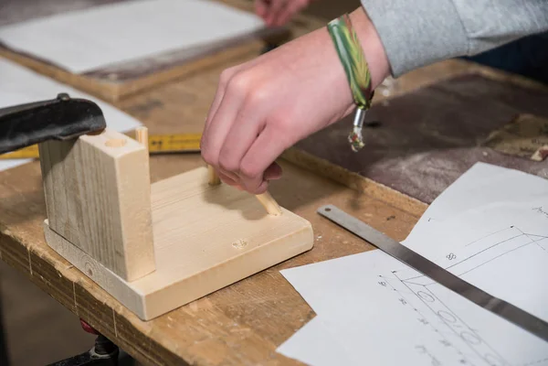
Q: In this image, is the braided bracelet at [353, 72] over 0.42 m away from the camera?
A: yes
